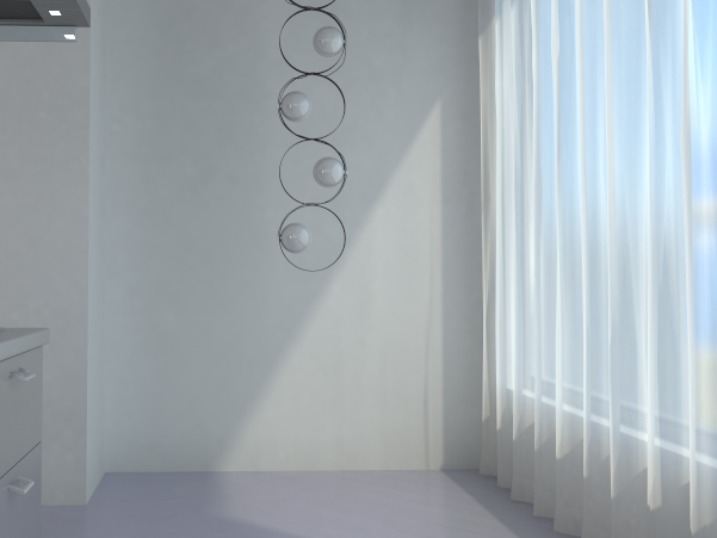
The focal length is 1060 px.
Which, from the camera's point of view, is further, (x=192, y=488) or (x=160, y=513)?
(x=192, y=488)

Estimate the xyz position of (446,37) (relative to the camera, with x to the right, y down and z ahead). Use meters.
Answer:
(0.51, -1.35, 6.20)

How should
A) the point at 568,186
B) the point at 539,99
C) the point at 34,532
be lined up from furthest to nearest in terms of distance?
the point at 539,99, the point at 568,186, the point at 34,532

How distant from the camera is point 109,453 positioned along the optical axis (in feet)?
19.4

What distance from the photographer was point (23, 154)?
504 centimetres

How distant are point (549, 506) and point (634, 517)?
3.27ft

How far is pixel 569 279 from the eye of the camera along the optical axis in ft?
15.0

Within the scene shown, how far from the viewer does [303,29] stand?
20.0ft

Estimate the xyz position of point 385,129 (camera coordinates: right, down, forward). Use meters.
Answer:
(0.16, -0.81, 6.15)

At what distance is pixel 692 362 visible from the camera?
3.36 meters

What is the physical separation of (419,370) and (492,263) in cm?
79

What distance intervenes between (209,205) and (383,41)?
55.1 inches

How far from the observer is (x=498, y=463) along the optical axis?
5604 mm

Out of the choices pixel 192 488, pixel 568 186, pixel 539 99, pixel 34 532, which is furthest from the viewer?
pixel 192 488

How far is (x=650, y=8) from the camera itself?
3629mm

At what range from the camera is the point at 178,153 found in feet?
19.6

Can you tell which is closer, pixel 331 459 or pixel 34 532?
pixel 34 532

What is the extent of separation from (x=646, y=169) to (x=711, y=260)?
648 millimetres

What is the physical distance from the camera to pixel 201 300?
236 inches

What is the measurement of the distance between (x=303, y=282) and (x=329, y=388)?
2.05 ft

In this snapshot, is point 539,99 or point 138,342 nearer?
point 539,99

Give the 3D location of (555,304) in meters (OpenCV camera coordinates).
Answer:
(0.88, 0.16, 4.85)

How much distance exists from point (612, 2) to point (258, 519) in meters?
2.68
